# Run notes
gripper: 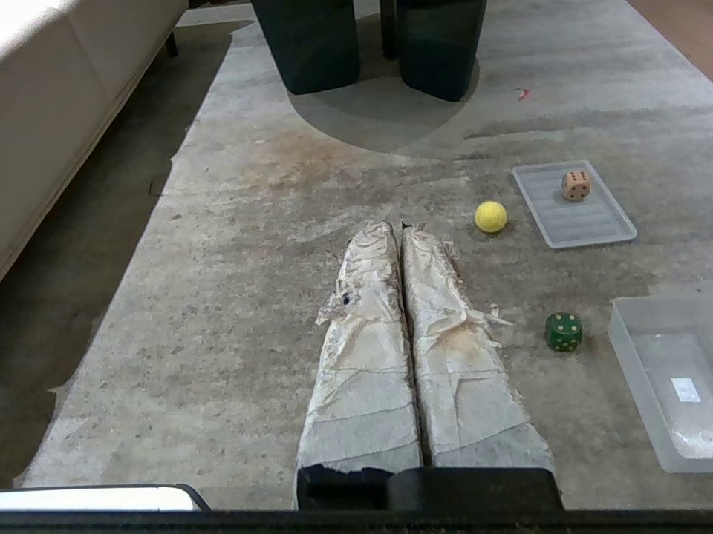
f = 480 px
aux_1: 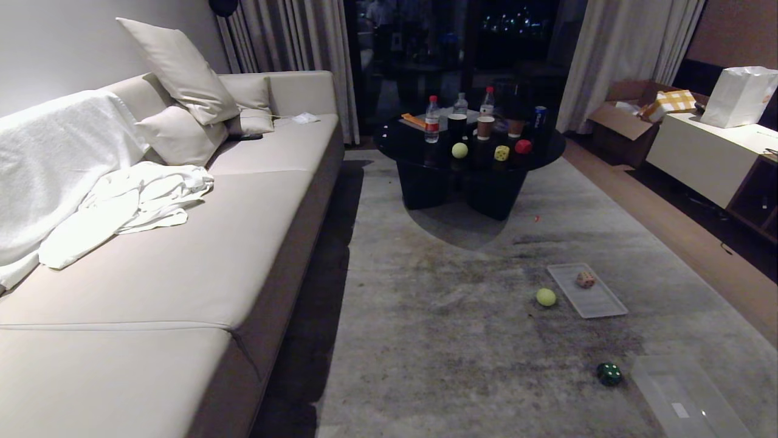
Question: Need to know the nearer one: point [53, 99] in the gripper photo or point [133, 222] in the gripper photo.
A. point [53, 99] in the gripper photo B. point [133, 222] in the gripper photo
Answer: A

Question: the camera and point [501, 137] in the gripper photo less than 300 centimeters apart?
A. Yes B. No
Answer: A

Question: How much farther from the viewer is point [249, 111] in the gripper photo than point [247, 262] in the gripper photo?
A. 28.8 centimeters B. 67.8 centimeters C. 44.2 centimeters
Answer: C

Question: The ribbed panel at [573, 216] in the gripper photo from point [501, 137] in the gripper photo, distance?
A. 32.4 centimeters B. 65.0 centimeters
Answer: A

